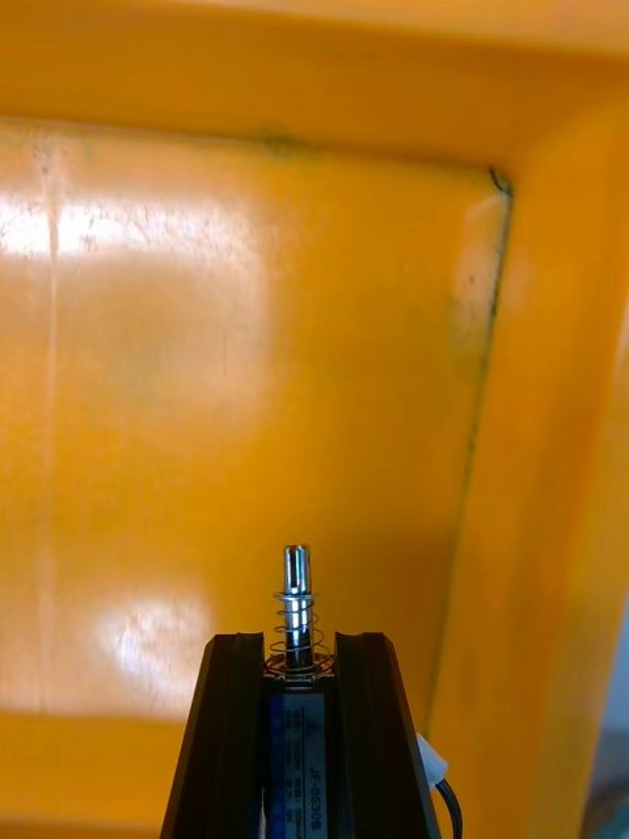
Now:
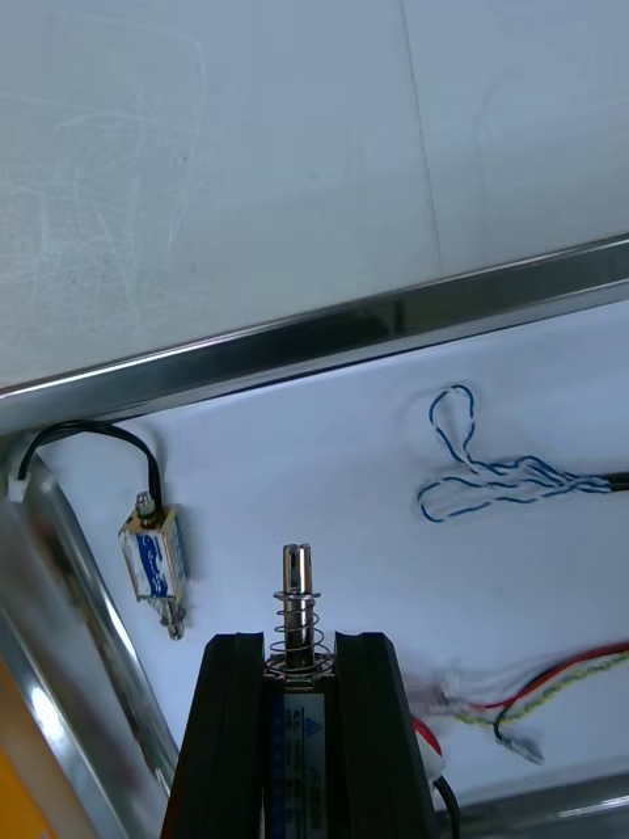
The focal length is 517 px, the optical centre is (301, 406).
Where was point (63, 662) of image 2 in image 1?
out of view
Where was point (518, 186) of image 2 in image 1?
out of view
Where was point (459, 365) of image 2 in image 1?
out of view
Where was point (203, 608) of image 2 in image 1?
out of view
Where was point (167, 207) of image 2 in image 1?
out of view
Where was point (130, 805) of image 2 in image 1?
out of view
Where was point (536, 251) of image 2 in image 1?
out of view
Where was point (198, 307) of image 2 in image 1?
out of view
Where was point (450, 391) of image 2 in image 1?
out of view
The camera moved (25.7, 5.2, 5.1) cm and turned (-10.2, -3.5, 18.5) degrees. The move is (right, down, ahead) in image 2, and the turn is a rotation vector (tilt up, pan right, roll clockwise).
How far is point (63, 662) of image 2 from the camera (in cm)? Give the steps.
Same point in image 1: out of view, so can't triangulate
Estimated depth ≈ 17.2 cm
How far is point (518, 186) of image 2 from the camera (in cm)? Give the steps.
Same point in image 1: out of view, so can't triangulate
Estimated depth ≈ 15.0 cm
